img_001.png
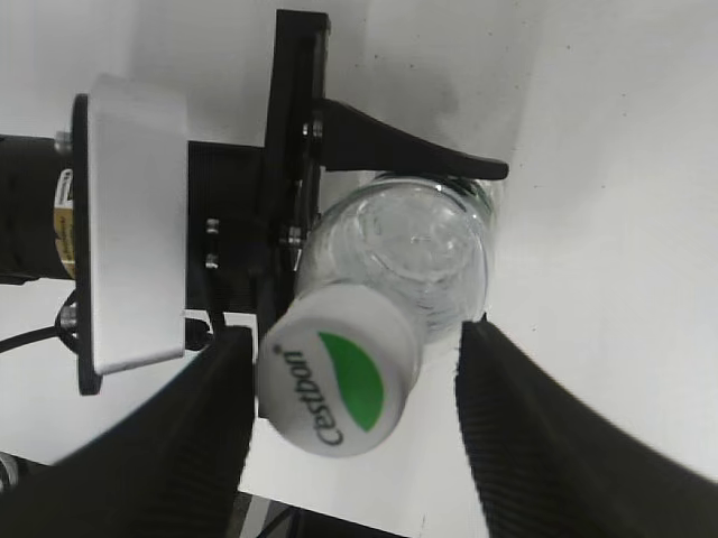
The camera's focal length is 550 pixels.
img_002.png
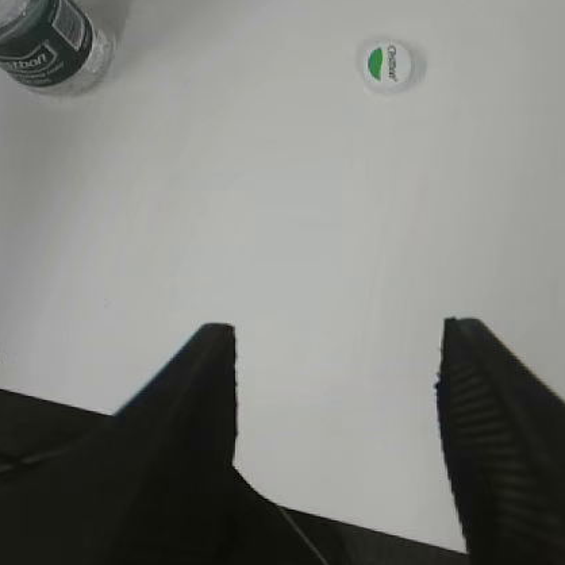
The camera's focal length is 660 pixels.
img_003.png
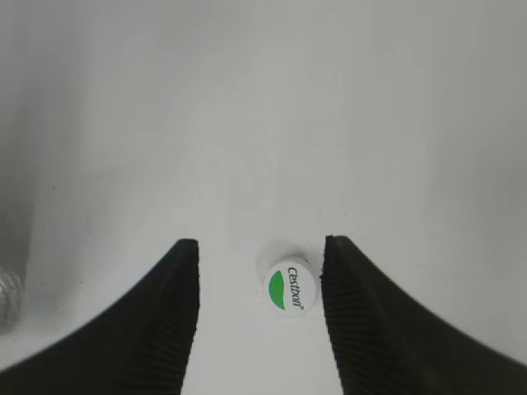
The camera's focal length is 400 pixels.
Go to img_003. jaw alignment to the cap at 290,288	1.7 centimetres to the right / 7.1 centimetres down
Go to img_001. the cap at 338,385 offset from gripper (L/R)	0.4 centimetres to the left
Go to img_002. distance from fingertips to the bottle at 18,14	30.1 centimetres
